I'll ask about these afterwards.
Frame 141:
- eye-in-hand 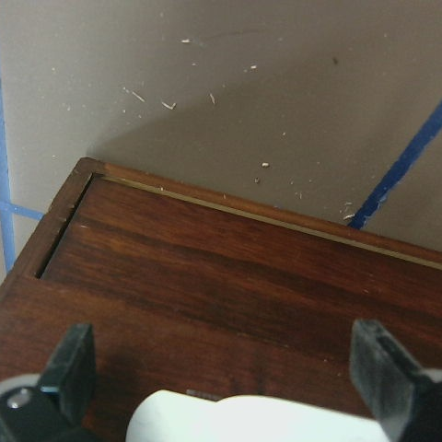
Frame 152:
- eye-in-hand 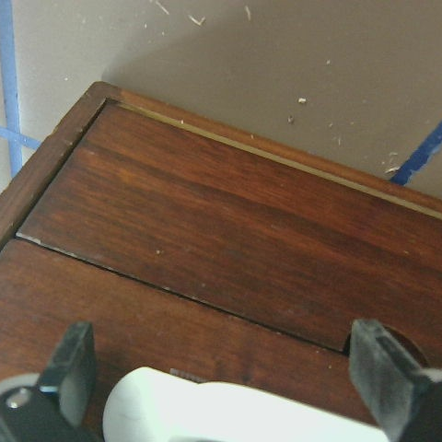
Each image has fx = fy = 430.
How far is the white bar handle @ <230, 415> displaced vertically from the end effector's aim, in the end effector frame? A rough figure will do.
0.03 meters down
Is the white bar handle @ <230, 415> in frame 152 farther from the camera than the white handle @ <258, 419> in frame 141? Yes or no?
no
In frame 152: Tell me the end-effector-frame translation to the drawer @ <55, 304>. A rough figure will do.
0.06 meters left / 0.01 meters up / 0.00 meters back
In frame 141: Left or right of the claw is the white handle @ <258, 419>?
right
